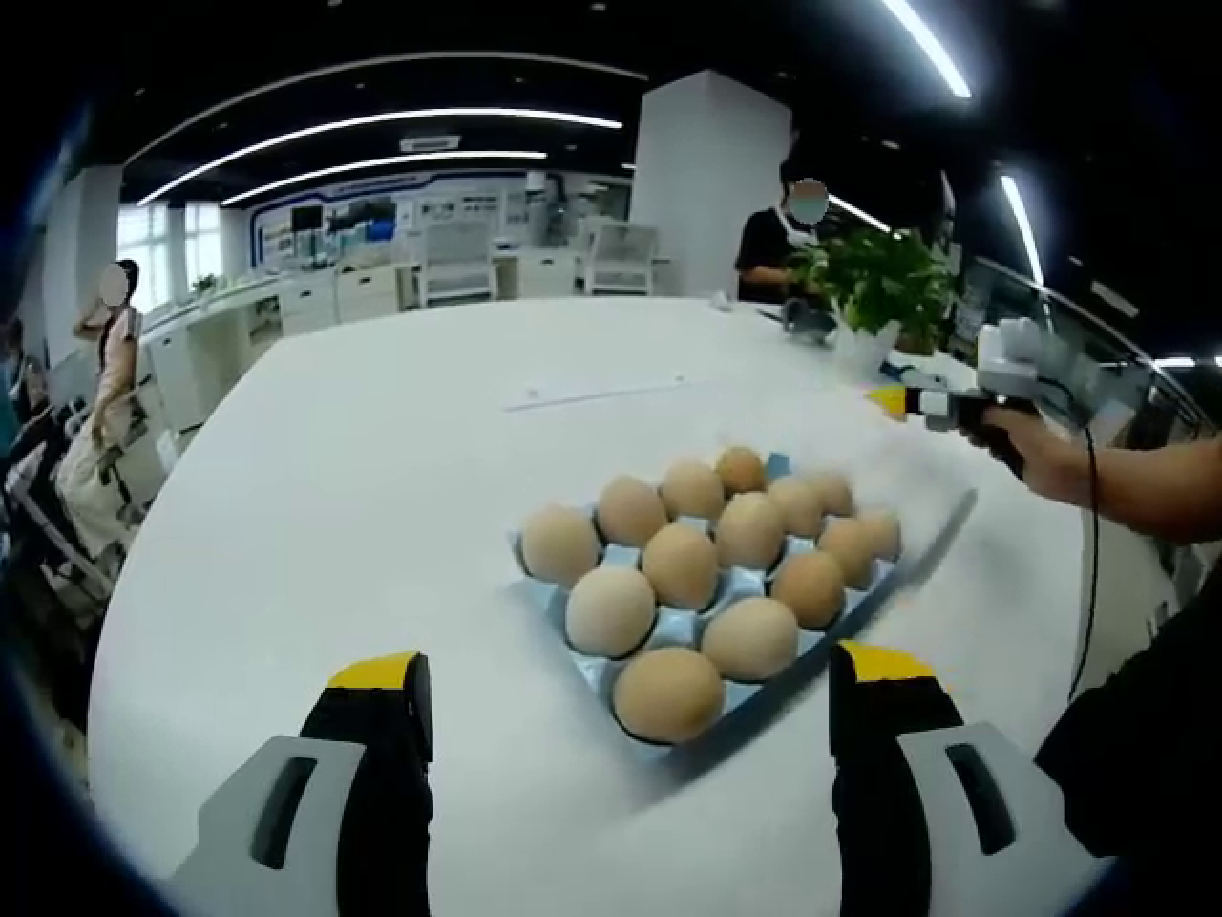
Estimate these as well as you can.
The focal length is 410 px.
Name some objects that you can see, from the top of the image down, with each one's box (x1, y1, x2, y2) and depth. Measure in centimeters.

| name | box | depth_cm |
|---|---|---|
| white chair | [418, 220, 496, 308] | 202.6 |
| white chair | [584, 224, 657, 296] | 253.9 |
| green potted plant | [790, 229, 949, 363] | 59.4 |
| brown egg | [716, 447, 766, 495] | 27.1 |
| blue egg tray | [512, 453, 895, 758] | 17.4 |
| brown egg | [661, 460, 726, 520] | 24.8 |
| brown egg | [806, 472, 853, 516] | 26.1 |
| brown egg | [596, 476, 668, 548] | 22.4 |
| brown egg | [768, 476, 823, 539] | 23.6 |
| brown egg | [716, 493, 785, 569] | 21.3 |
| brown egg | [521, 506, 601, 586] | 20.2 |
| brown egg | [857, 510, 901, 562] | 22.9 |
| brown egg | [819, 520, 873, 590] | 20.8 |
| brown egg | [642, 523, 718, 611] | 19.1 |
| brown egg | [769, 552, 846, 630] | 18.0 |
| brown egg | [565, 565, 657, 659] | 16.7 |
| brown egg | [701, 598, 798, 682] | 15.3 |
| brown egg | [613, 648, 724, 743] | 12.9 |

